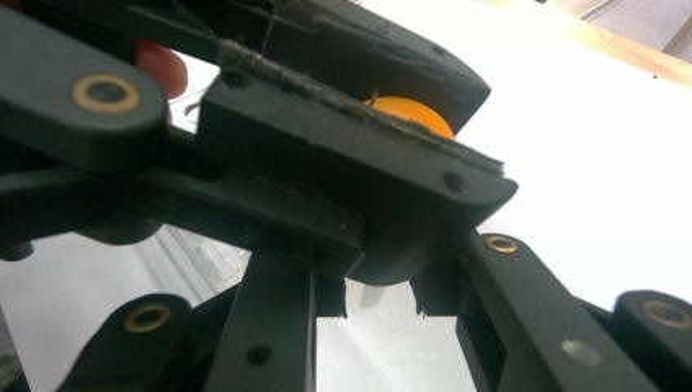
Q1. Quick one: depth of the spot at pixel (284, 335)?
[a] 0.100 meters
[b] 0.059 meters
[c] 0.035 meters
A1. [b] 0.059 meters

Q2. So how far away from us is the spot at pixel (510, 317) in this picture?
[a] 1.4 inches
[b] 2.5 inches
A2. [b] 2.5 inches

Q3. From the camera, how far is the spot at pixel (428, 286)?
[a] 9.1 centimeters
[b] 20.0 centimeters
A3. [a] 9.1 centimeters

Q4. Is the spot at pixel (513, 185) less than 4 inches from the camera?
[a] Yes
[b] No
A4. [a] Yes

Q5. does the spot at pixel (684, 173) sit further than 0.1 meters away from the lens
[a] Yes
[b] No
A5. [a] Yes

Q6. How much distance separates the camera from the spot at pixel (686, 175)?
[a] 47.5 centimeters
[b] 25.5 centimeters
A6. [b] 25.5 centimeters

